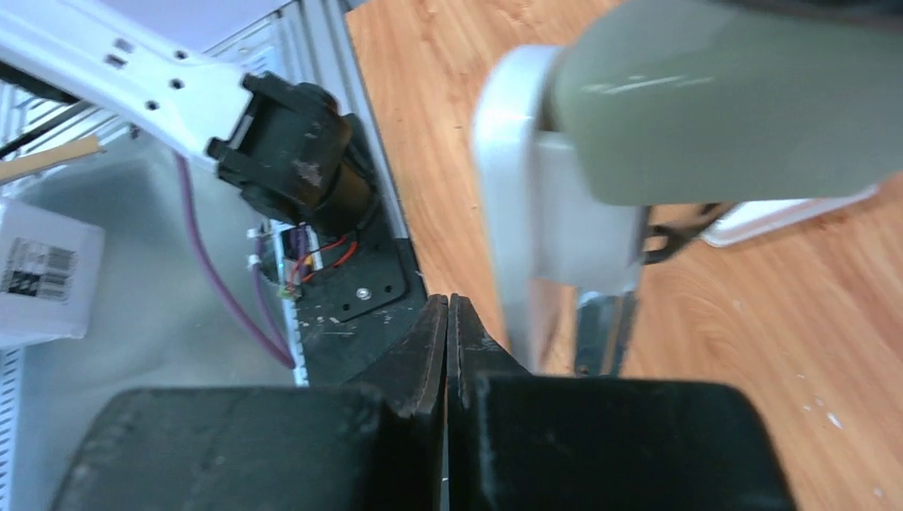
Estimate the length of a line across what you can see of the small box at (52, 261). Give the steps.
Actual size ≈ 12.6 cm
Opposite edges: (52, 213), (52, 339)
Apparent size = 339 - 213 = 126 px
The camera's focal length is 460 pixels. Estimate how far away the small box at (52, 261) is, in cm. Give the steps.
Distance = focal length * actual size / apparent size = 460 * 12.6 / 126 = 46.0 cm
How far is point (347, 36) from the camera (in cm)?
50.0
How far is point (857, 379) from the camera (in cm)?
26.5
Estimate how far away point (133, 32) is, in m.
0.252
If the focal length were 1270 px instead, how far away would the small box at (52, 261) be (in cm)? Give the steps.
Distance = focal length * actual size / apparent size = 1270 * 12.6 / 126 = 127.0 cm
